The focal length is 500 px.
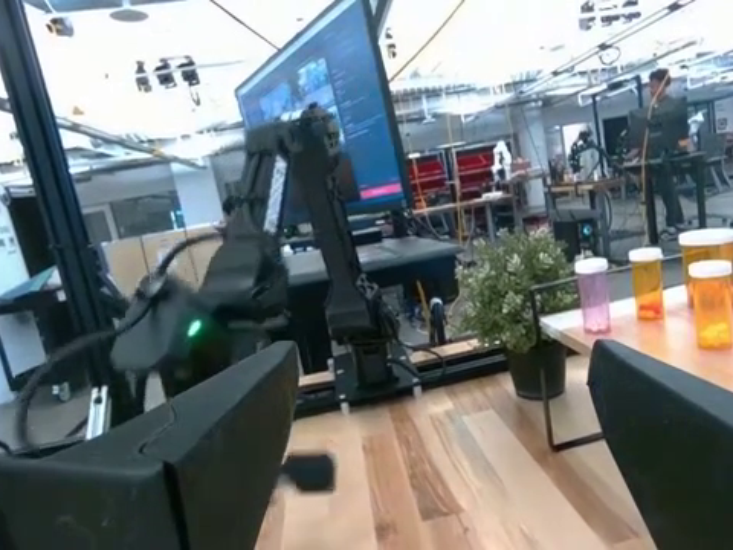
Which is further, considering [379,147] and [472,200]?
[472,200]

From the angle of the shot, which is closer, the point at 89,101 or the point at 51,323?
the point at 51,323

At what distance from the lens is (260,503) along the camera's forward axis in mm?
86

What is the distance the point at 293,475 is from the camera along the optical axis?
394 millimetres

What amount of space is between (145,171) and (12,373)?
197.0 cm

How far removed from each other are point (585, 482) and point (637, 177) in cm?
474.4

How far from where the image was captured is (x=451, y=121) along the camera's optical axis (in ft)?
15.748

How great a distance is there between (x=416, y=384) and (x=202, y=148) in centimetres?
455.5

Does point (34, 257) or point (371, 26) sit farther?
point (34, 257)

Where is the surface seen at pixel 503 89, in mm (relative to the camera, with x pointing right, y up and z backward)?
(1346, 1821, -4740)

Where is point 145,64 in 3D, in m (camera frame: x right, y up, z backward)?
(-1.990, 1.904, -4.587)

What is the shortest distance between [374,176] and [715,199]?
16.522ft

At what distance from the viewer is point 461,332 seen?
0.632 metres

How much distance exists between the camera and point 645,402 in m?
0.081

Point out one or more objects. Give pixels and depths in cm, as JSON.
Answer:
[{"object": "plant", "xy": [519, 291], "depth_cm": 56.8}]

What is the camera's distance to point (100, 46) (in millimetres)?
4496

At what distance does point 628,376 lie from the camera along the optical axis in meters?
0.086

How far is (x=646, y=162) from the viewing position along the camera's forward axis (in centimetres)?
427.1
